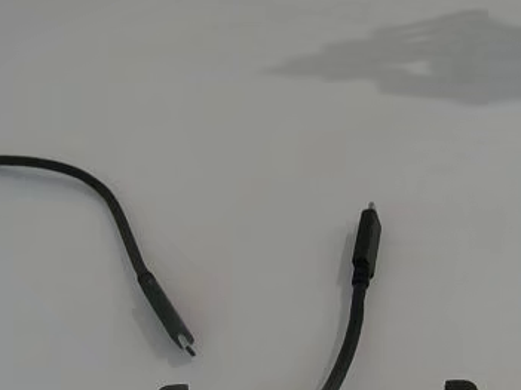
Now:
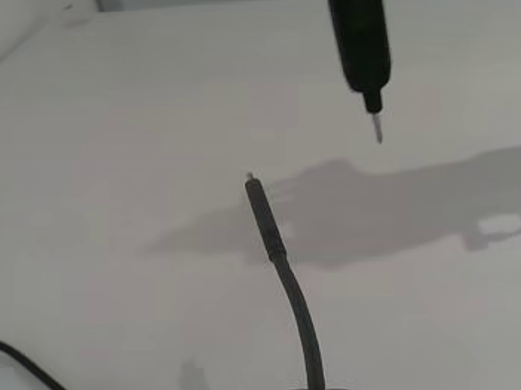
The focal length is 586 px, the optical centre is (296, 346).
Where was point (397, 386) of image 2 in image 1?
out of view
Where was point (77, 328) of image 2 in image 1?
[203, 135]
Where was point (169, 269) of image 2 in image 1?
[299, 92]
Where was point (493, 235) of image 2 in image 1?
out of view
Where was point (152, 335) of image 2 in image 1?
[281, 148]
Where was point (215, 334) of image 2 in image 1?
[349, 153]
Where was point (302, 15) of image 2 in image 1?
out of view
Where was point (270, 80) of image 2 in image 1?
out of view
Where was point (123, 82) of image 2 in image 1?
out of view
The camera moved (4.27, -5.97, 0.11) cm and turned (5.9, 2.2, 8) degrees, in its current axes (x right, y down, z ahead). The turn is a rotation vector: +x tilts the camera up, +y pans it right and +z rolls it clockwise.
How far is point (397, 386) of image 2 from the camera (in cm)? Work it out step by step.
Same point in image 1: out of view, so can't triangulate
Depth by eye ~ 25.3 cm
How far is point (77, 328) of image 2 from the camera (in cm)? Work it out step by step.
Same point in image 1: (203, 135)
Lens distortion: small
Without the rotation = (203, 135) rotated by (-5.9, -2.2, -8) degrees = (159, 215)
Disparity in y = 215 - 328 = -113 px
Pixels from centre = 215 - 346 = -131 px
Depth = (focal length * move down - pixels from centre * move ahead) / disparity = (586 * (-5.97) - (-131) * 0.11) / (-113) = (-3498.42 - (-14.41)) / (-113) = -3484.01 / (-113) = 30.8 cm
